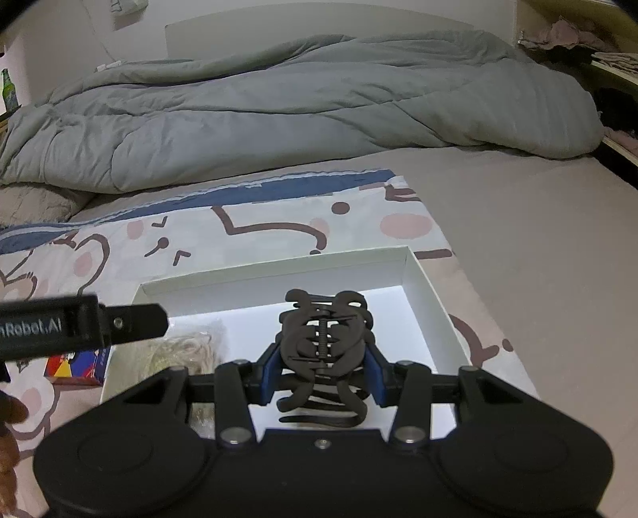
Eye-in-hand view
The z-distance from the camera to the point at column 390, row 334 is 10.3 in.
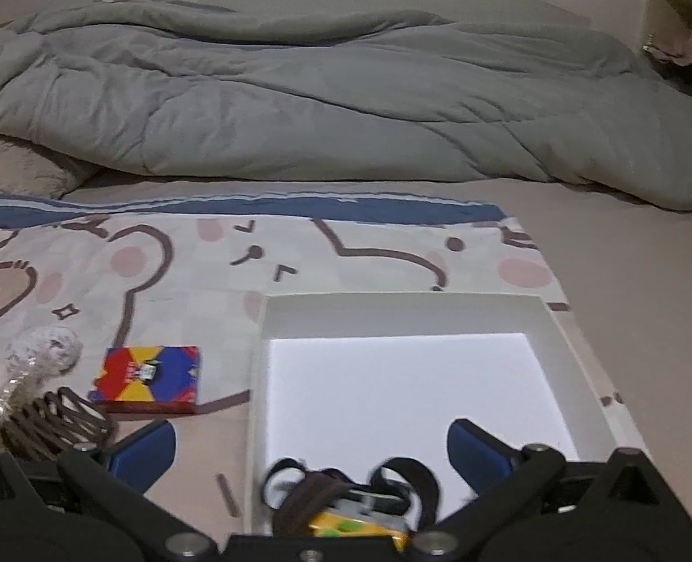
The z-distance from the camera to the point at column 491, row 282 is 18.8 in.
